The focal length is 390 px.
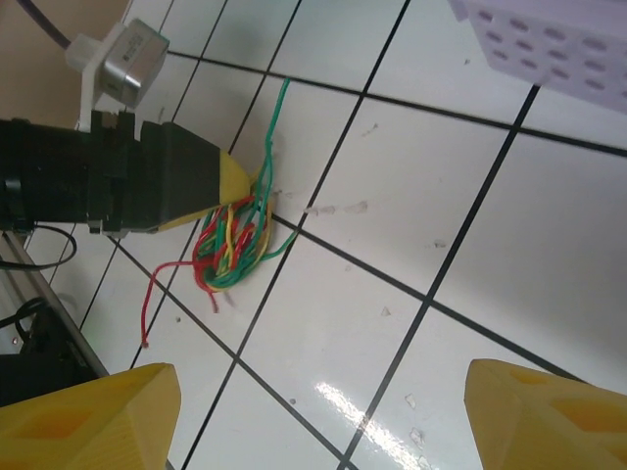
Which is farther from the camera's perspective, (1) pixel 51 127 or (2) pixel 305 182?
(2) pixel 305 182

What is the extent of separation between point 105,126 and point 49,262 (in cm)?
34.1

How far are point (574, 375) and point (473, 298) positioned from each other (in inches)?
2.04

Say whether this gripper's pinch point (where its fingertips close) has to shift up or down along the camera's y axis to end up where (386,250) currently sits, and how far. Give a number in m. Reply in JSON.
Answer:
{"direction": "up", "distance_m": 0.028}

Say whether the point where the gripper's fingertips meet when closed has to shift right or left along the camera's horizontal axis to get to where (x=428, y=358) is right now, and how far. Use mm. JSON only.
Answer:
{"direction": "right", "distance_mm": 57}

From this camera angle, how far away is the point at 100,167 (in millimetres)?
199

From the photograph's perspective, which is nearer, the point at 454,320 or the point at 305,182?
the point at 454,320

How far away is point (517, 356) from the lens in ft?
0.58

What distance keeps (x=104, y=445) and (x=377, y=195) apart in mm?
196

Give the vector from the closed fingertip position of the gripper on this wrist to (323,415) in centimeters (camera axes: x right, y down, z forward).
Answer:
(0.4, 6.9, 13.2)

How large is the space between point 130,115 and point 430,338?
207 mm

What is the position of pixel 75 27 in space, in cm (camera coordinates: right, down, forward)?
(-31.8, -28.3, 51.3)

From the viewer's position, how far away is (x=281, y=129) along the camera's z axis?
0.29 metres

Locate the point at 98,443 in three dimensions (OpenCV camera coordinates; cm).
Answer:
(-3.5, 3.3, 6.2)

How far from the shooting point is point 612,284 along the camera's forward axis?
0.536 feet

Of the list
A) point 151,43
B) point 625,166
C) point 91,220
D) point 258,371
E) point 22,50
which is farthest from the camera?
point 22,50

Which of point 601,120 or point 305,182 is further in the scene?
point 305,182

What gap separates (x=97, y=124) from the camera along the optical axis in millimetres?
204

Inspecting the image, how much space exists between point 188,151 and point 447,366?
0.18 metres

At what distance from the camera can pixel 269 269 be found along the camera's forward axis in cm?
27.0

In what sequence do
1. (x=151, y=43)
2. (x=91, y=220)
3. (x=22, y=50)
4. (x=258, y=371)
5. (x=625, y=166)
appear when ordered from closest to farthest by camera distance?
(x=625, y=166)
(x=91, y=220)
(x=151, y=43)
(x=258, y=371)
(x=22, y=50)

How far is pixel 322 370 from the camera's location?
0.758 feet

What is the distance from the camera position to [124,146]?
0.21 metres

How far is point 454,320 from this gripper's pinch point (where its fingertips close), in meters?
0.12

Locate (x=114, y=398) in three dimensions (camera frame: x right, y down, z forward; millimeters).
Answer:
(-38, 30, 72)

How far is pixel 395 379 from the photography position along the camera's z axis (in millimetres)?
206

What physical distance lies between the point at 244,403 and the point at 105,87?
0.706 ft
